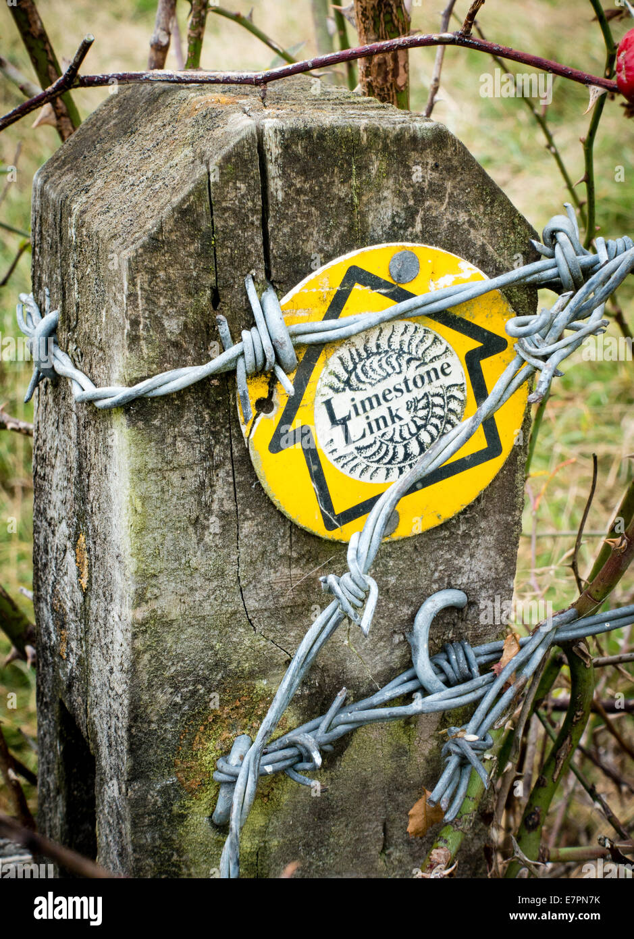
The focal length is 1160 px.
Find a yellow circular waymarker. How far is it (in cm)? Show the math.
Pixel: (385, 396)
Endpoints: (308, 529), (460, 258)
Apparent size = √((460 - 308)² + (529 - 258)²) = 311 px
Actual size ≈ 8.0 cm
Distance from the camera = focal length × actual size / apparent size = 1160 × 8.0 / 311 = 29.8 cm
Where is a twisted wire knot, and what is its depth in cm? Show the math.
Pixel: (260, 344)
Endpoints: (250, 419), (251, 276)
Apparent size = √((251 - 250)² + (419 - 276)²) = 143 px
Actual size ≈ 3.4 cm
Distance from the camera = focal length × actual size / apparent size = 1160 × 3.4 / 143 = 27.6 cm
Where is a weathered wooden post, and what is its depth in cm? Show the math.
Pixel: (190, 484)
Endpoints: (207, 873), (247, 90)
Apparent size = √((247 - 207)² + (873 - 90)²) = 784 px
Actual size ≈ 20.5 cm
Distance from the camera = focal length × actual size / apparent size = 1160 × 20.5 / 784 = 30.3 cm
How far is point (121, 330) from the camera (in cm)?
27.7
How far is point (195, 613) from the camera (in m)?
0.299
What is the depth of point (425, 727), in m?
0.332
